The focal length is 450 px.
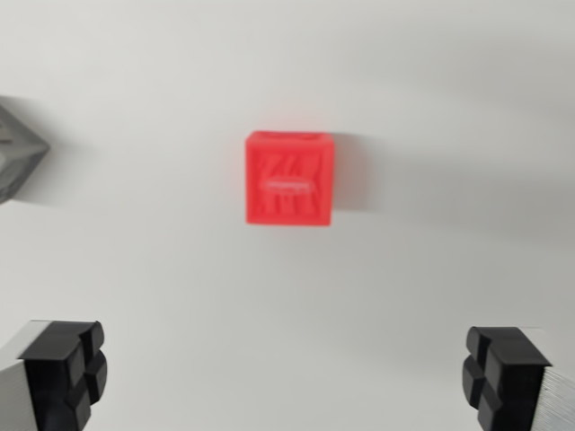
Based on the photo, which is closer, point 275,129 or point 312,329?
point 275,129

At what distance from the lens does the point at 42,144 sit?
323 millimetres

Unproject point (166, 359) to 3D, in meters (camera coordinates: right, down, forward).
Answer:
(-0.105, 0.117, 0.375)

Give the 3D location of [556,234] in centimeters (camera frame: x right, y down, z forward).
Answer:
(19.6, 1.3, 34.4)

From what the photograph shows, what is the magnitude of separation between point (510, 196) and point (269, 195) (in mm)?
182

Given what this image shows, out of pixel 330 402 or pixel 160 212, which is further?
pixel 330 402

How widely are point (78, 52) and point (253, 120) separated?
0.410 ft

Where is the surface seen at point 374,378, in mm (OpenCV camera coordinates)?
(65, 134, 378)

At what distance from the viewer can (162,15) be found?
302 millimetres

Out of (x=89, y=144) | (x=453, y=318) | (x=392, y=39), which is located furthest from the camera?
(x=453, y=318)

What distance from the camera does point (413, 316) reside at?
0.36 metres

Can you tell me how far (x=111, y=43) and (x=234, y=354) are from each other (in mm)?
249

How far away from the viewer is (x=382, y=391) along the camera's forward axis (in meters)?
0.38

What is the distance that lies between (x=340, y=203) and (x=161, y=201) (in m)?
0.13

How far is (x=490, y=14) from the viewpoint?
302 millimetres

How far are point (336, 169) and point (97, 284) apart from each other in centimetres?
20.5

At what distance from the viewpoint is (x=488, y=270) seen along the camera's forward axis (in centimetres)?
35.1

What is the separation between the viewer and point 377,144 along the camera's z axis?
1.067 feet

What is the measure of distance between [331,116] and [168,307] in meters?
0.20

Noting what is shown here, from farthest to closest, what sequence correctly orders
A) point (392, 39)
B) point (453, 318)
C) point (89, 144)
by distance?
point (453, 318), point (89, 144), point (392, 39)

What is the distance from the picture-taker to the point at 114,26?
304 mm

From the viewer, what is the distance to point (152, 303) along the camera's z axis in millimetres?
361

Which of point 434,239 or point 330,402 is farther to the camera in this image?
point 330,402
